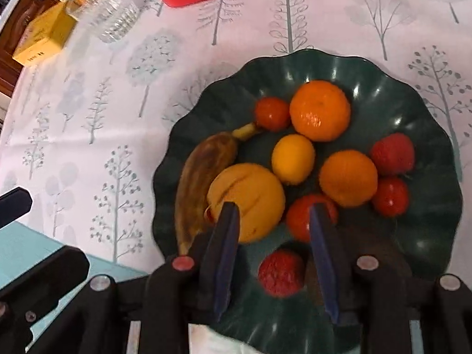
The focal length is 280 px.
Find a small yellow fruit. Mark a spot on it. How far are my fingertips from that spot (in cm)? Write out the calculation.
Where the fingertips would meet: at (276, 214), depth ≈ 12.9 cm
Small yellow fruit: at (293, 157), depth ≈ 19.3 cm
Forward = object depth - fingertip depth = 19.3 - 12.9 = 6.4 cm
Right of the fingertips ≈ 1.3 cm
Down from the fingertips ≈ -2.2 cm
Straight-line distance = √(forward² + right² + down²) = √(6.4² + 1.3² + (-2.2)²) = 6.9 cm
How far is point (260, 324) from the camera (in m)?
0.175
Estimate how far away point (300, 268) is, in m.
0.174
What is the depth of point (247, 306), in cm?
18.5
